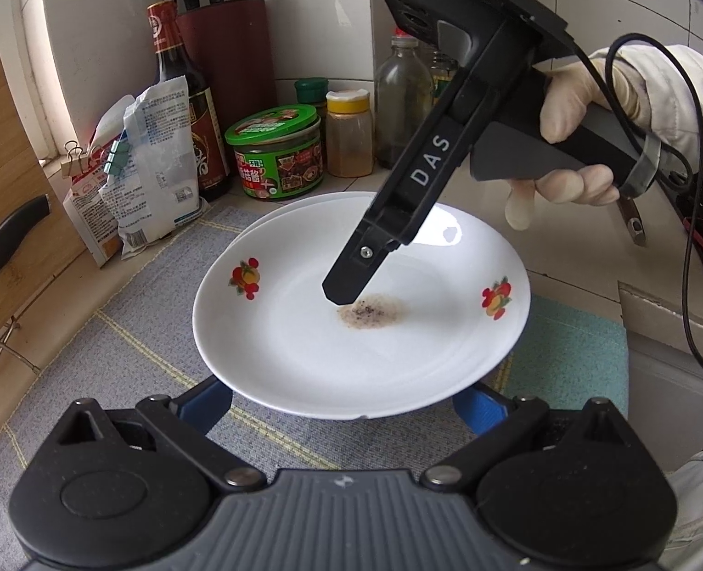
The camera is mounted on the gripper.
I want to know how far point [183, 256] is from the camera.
roughly 298 millimetres
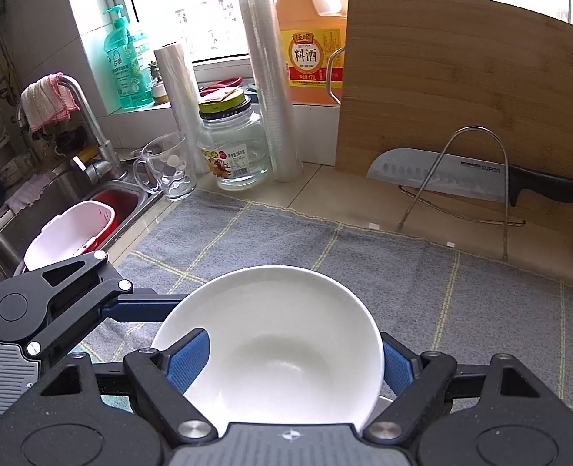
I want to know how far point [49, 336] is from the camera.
roughly 113 millimetres
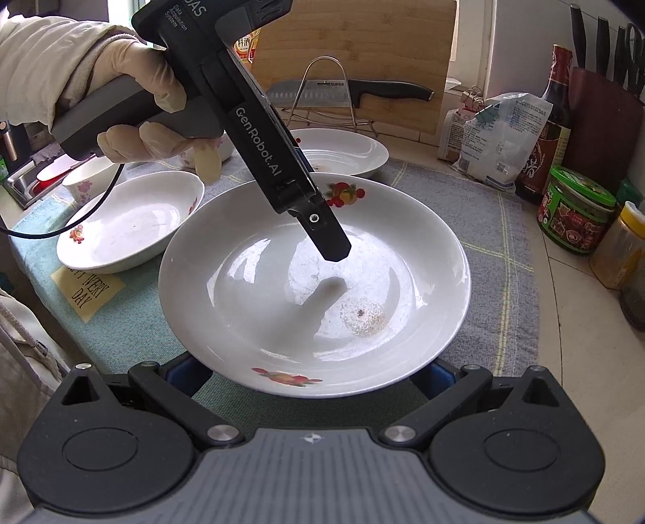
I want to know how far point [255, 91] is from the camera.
roughly 107 millimetres
